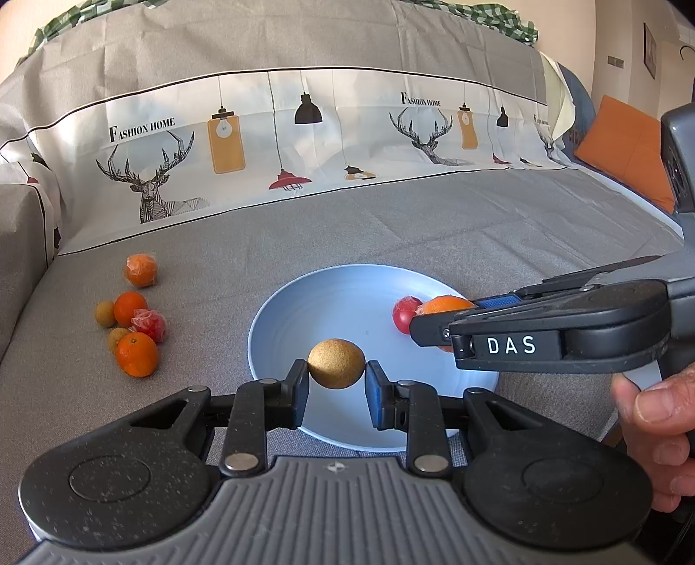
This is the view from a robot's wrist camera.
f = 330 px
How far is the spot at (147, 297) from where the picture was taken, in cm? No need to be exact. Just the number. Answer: 31
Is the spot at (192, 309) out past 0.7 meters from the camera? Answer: no
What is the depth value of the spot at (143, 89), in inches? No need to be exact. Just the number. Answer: 16
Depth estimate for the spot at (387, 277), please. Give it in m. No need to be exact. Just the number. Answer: 0.32
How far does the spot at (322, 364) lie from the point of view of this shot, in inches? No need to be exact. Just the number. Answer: 6
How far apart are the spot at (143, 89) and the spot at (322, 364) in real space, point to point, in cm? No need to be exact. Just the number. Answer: 58
